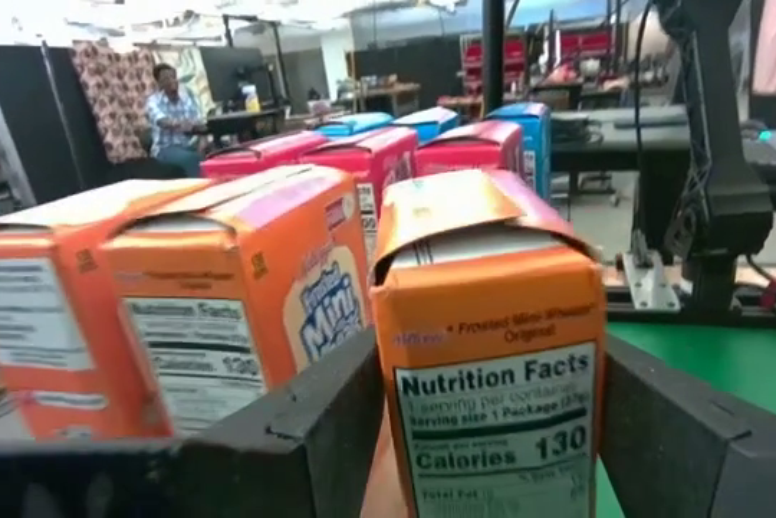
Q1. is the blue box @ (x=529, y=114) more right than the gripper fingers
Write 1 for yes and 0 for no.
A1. 1

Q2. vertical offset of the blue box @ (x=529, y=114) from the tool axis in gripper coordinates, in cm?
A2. Shift 4.3 cm up.

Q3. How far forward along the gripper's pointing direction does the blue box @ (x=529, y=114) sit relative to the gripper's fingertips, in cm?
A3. I'd say 21.8 cm.

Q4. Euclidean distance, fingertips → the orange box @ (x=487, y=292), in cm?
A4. My estimate: 3.6 cm.

